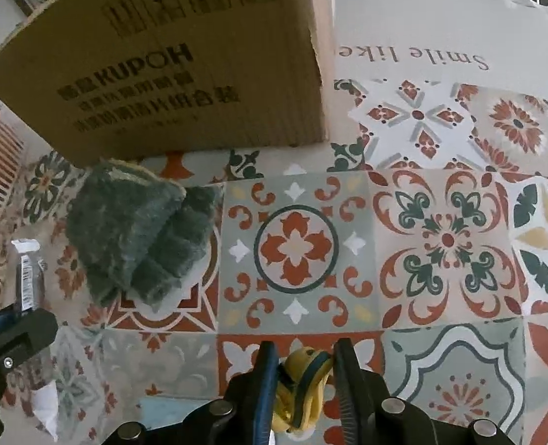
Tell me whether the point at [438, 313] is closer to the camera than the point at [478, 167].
yep
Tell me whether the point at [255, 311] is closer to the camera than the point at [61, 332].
yep
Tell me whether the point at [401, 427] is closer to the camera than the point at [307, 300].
yep
